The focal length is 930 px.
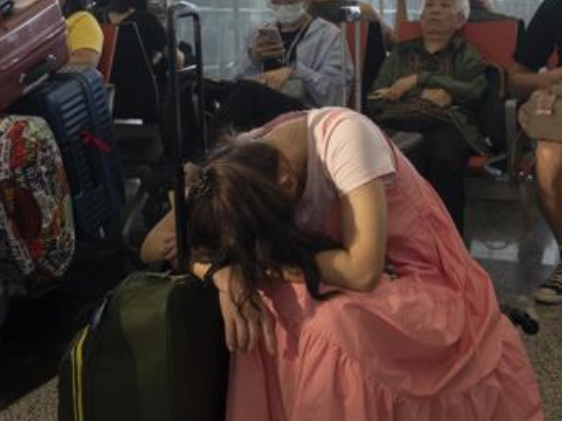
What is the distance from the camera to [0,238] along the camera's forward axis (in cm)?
316

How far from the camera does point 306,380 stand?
1.85 m

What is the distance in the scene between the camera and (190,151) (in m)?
3.44

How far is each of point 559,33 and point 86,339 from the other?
250 centimetres

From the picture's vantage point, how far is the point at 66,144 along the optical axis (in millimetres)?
3362

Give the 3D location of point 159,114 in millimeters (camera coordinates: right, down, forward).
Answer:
(-563, -444, 4335)

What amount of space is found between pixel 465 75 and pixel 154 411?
7.93 feet

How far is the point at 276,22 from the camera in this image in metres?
4.19

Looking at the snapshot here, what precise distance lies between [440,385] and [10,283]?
6.06 ft

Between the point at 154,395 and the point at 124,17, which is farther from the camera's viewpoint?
the point at 124,17

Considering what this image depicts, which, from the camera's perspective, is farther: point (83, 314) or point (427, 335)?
point (83, 314)

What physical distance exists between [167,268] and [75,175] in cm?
120

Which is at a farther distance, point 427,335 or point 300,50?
point 300,50

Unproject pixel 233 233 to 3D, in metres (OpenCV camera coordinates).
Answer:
(-0.09, 0.05, 1.82)

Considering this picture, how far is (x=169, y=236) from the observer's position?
2.23 metres

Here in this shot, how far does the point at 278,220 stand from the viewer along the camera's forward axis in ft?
6.06

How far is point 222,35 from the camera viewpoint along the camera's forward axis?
674 cm

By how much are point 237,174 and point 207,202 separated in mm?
86

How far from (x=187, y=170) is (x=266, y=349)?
51 centimetres

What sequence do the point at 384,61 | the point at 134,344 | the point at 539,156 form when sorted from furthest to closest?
the point at 384,61 > the point at 539,156 > the point at 134,344

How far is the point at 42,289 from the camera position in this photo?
3468 mm

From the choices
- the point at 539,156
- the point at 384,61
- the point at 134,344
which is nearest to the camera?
the point at 134,344

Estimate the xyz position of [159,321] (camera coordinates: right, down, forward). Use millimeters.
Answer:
(-238, 217, 1831)
